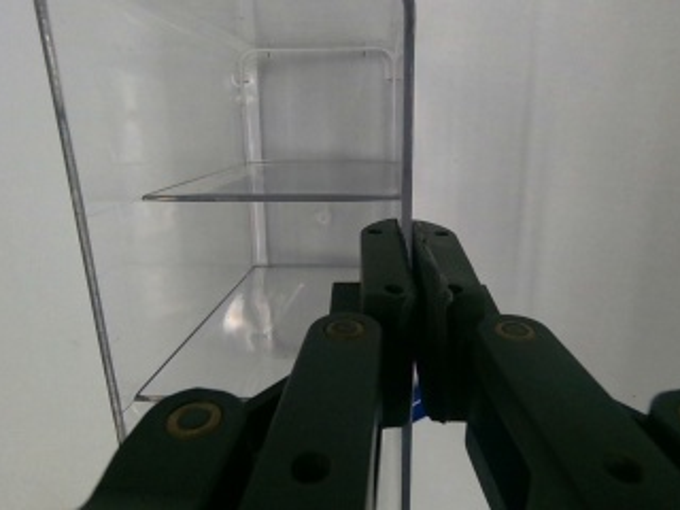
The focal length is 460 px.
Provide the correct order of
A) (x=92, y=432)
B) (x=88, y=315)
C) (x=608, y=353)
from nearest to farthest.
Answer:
1. (x=608, y=353)
2. (x=88, y=315)
3. (x=92, y=432)

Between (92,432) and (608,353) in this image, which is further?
(92,432)

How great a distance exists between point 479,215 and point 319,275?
0.071m

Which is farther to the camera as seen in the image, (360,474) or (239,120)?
(239,120)

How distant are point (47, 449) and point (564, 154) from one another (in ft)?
0.976

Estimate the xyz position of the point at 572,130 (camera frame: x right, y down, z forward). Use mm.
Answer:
(86, -46, 164)

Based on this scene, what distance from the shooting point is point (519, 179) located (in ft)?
0.565

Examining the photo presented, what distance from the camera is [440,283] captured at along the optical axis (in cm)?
8.3

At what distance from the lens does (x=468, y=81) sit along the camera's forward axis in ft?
0.547

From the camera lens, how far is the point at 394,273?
0.090 metres

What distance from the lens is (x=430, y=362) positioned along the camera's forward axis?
0.269ft

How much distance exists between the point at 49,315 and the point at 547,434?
24.9 centimetres

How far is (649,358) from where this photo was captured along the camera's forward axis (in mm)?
178

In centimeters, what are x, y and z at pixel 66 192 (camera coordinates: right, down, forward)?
(-12.2, -2.8, 21.6)

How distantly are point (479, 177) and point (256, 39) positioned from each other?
101 millimetres

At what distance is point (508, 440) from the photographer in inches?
2.46

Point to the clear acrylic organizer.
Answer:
(275, 192)

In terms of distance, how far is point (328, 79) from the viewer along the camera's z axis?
0.178 metres
